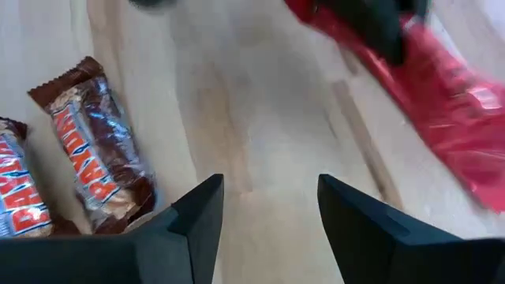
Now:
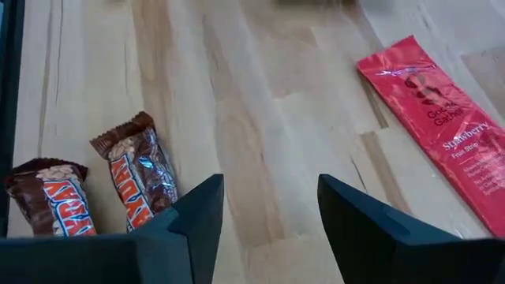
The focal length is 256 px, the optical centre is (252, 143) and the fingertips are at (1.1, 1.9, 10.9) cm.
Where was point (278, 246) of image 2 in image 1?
[246, 200]
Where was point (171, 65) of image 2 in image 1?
[126, 15]
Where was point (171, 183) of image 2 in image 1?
[126, 134]
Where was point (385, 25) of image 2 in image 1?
out of view
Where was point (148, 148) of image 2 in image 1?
[98, 97]
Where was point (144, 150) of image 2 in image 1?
[92, 99]
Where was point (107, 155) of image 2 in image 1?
[49, 106]
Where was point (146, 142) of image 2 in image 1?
[95, 90]
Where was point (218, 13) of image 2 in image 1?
out of view
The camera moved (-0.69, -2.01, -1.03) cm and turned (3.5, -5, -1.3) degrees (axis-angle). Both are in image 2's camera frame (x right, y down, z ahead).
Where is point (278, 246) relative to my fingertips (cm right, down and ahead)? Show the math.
Same point in image 1: (246, 200)
Lens distortion: small
Corrected for the turn = (246, 200) rotated by (-3.5, 5, 1.3) degrees = (267, 217)
Shift in y = 217 − 246 = -29 px
Pixels from centre = 217 − 143 = 74 px
Depth = (focal length × move down − pixels from centre × move ahead) ÷ shift = (256 × (-2.01) − 74 × (-1.03)) ÷ (-29) = (-514.56 − (-76.22)) ÷ (-29) = -438.34 ÷ (-29) = 15.1 cm
Right of the camera = (x − centre x) × depth ÷ focal length = (278 − 252) × 15.1 ÷ 256 = 1.5 cm
Down from the camera = (y − centre y) × depth ÷ focal length = (246 − 143) × 15.1 ÷ 256 = 6.1 cm
From the fingertips = (right, down, depth) − fingertips = (1.5, 6.1, 15.1) − (1.1, 1.9, 10.9) = (0.4, 4.2, 4.2) cm
Would the fingertips close on that exact spot? no
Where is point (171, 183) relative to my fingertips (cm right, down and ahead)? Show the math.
Same point in image 1: (126, 134)
Lens distortion: small
Corrected for the turn = (126, 134) rotated by (-3.5, 5, 1.3) degrees = (153, 147)
Shift in y = 147 − 183 = -36 px
Pixels from centre = 147 − 143 = 4 px
Depth = (focal length × move down − pixels from centre × move ahead) ÷ shift = (256 × (-2.01) − 4 × (-1.03)) ÷ (-36) = (-514.56 − (-4.12)) ÷ (-36) = -510.44 ÷ (-36) = 14.2 cm
Right of the camera = (x − centre x) × depth ÷ focal length = (171 − 252) × 14.2 ÷ 256 = -4.5 cm
Down from the camera = (y − centre y) × depth ÷ focal length = (183 − 143) × 14.2 ÷ 256 = 2.2 cm
From the fingertips = (right, down, depth) − fingertips = (-4.5, 2.2, 14.2) − (1.1, 1.9, 10.9) = (-5.6, 0.3, 3.3) cm
Would the fingertips close on that exact spot? no
